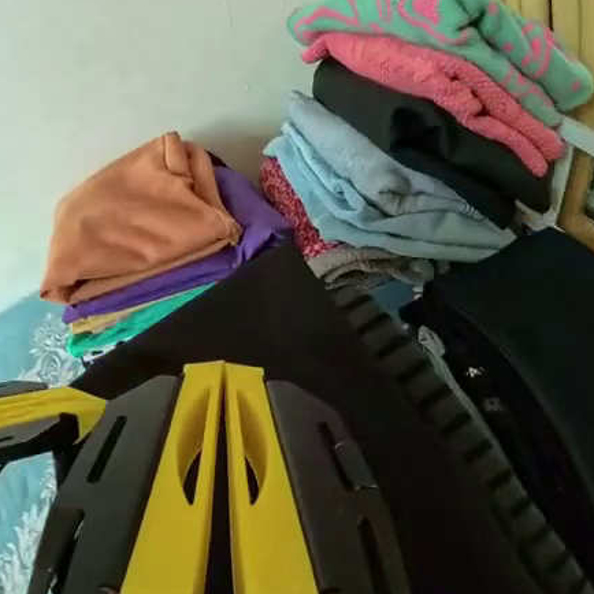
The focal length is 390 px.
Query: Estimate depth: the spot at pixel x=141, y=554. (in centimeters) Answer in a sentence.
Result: In camera coordinates, the spot at pixel x=141, y=554 has a depth of 5.4 cm.
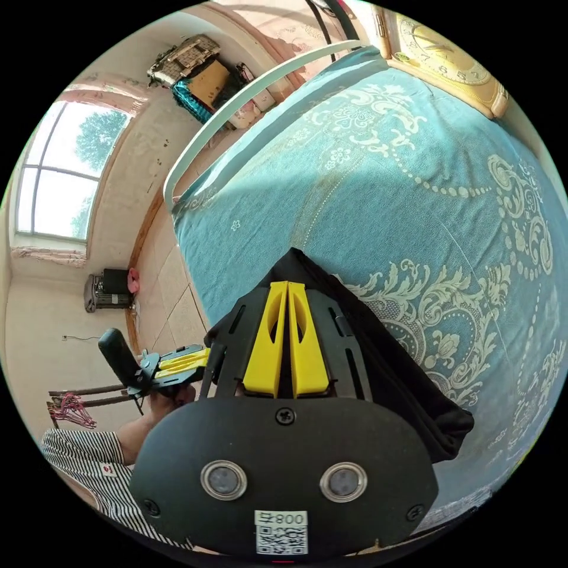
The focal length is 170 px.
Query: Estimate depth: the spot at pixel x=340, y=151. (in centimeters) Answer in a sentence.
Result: In camera coordinates, the spot at pixel x=340, y=151 has a depth of 24.1 cm.
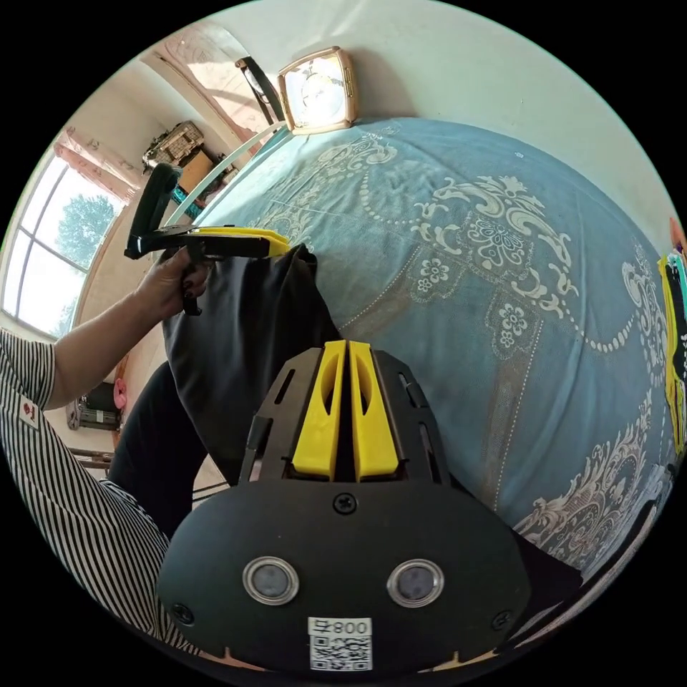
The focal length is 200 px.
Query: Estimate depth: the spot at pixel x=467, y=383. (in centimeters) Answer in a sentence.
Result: In camera coordinates, the spot at pixel x=467, y=383 has a depth of 20.1 cm.
